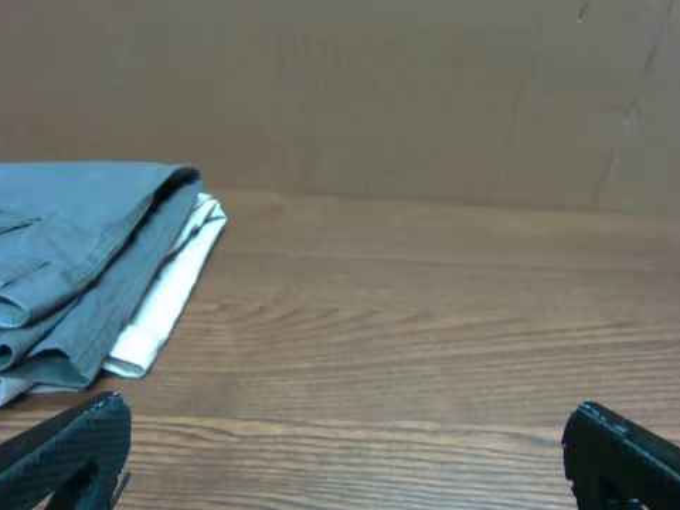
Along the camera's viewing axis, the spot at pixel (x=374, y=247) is 19.8 in out.
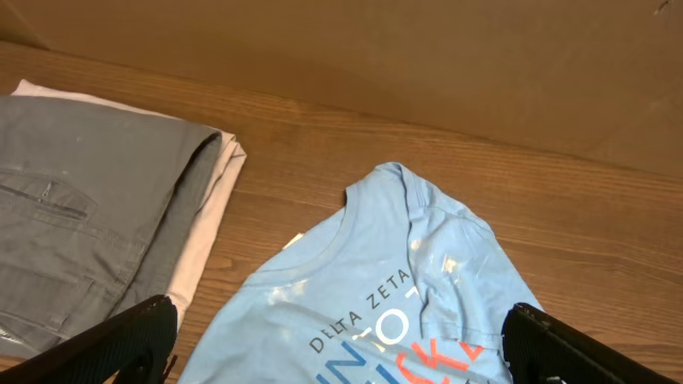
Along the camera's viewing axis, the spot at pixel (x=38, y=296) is 11.9 in out.
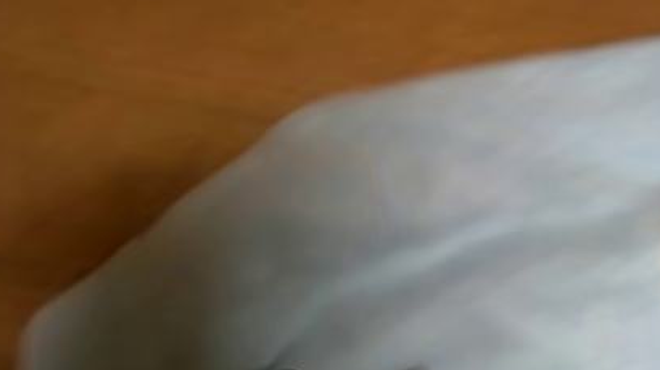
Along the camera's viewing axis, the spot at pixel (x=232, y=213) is 4.5 in out.
